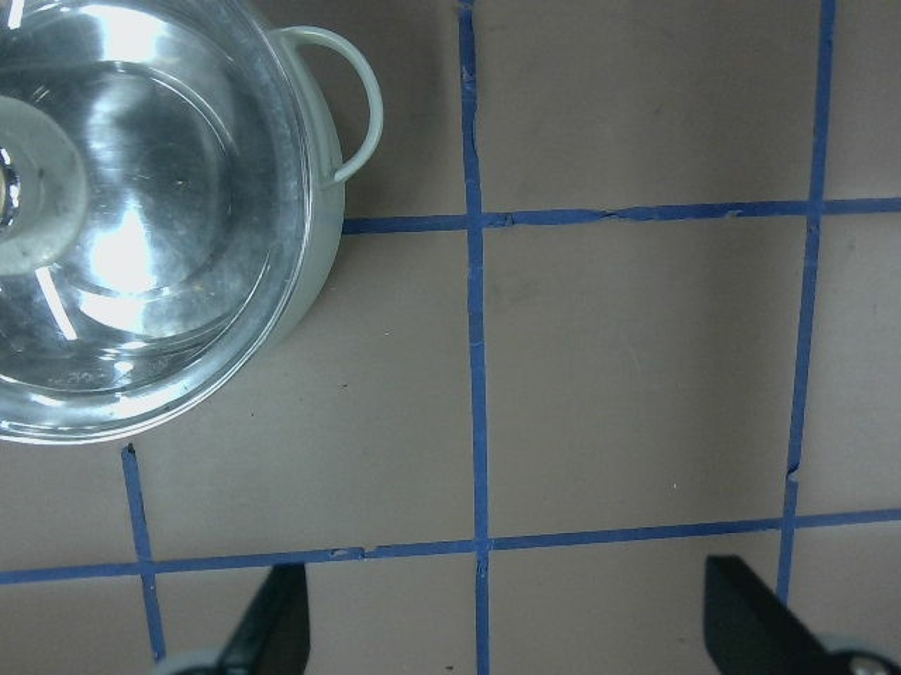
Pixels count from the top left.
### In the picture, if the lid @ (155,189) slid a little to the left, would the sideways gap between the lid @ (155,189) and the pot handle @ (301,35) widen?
yes

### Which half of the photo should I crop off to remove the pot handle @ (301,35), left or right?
left

